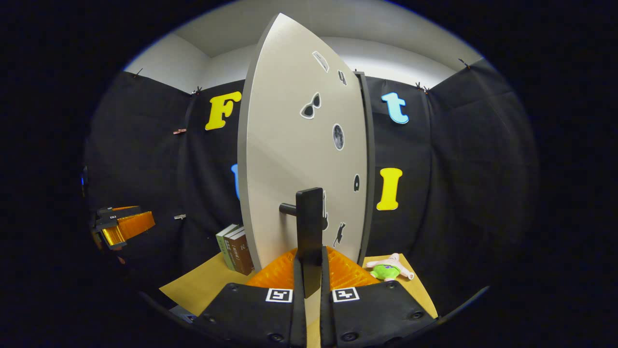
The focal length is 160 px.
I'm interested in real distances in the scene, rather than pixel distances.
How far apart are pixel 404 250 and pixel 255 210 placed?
1.118m

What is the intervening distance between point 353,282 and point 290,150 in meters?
0.141

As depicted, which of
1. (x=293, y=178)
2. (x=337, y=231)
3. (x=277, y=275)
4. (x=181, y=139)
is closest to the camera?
(x=277, y=275)

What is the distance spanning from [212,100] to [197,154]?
0.361 m

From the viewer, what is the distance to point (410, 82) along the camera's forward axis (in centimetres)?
78.5

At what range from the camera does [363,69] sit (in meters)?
0.796

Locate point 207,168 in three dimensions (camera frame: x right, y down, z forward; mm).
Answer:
(-558, -58, 716)

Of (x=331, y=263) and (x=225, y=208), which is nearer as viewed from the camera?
(x=331, y=263)

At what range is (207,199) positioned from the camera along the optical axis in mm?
740

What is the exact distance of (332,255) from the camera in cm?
12.5

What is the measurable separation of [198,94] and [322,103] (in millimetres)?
934

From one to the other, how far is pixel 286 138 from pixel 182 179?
2.929ft

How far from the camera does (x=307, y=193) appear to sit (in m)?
0.122

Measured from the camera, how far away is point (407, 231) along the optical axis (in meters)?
0.797

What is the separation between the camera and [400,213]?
2.610 ft

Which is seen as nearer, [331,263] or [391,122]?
[331,263]

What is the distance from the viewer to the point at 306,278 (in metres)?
0.112

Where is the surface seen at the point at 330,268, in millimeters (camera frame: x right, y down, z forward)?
(16, 79, 99)

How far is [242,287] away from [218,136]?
851mm

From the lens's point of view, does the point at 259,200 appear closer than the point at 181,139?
Yes

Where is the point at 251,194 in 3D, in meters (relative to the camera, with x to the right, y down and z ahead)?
(-0.045, 0.015, 0.114)

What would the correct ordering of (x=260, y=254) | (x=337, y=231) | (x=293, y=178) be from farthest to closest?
(x=337, y=231) > (x=293, y=178) > (x=260, y=254)

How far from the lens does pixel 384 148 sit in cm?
77.4
